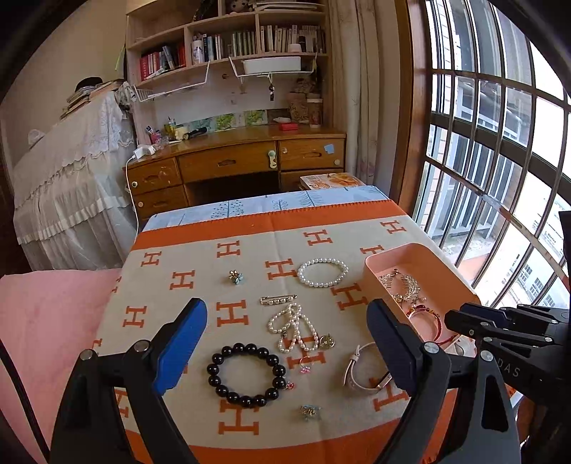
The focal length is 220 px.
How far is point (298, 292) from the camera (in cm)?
32.3
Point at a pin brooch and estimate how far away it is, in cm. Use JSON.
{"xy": [278, 299], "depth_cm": 30.9}
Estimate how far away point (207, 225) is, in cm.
48.7
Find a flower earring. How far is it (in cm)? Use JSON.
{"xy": [235, 277], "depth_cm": 33.8}
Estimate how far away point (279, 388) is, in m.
0.205
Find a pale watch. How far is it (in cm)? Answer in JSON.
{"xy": [360, 371], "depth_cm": 21.7}
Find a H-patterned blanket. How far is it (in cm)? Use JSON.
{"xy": [200, 250], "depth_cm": 41.4}
